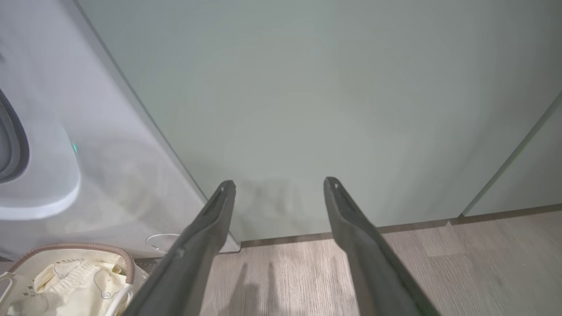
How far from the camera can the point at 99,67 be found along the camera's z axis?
0.16 metres

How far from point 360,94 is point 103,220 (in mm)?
413

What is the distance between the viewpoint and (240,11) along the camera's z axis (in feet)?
0.46

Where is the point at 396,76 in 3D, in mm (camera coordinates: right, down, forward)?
(97, -69, 180)

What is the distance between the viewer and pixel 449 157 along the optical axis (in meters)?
0.26

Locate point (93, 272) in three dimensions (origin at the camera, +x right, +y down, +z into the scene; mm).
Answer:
(-327, 199, 359)

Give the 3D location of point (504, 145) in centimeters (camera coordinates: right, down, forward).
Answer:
(27.1, -1.5, 25.0)

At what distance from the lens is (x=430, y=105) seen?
20.3cm

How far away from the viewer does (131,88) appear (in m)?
0.18

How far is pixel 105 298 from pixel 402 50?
52.6 centimetres

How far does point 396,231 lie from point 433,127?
329mm

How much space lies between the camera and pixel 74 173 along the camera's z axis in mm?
268

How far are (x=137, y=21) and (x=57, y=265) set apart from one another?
0.53 m

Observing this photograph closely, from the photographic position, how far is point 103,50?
0.503 ft

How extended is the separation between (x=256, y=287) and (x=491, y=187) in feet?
1.44

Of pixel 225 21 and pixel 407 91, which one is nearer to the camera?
pixel 225 21

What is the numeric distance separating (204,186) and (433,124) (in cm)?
27.2

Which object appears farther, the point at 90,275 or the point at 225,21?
the point at 90,275

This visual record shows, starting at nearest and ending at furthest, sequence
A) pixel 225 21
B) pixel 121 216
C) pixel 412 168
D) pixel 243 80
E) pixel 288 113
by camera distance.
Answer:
pixel 225 21
pixel 243 80
pixel 288 113
pixel 412 168
pixel 121 216

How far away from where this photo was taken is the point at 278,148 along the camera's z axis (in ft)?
0.77

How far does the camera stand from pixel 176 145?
222 millimetres

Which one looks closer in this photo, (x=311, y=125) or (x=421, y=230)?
(x=311, y=125)

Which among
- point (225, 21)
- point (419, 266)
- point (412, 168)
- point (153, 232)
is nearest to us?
point (225, 21)
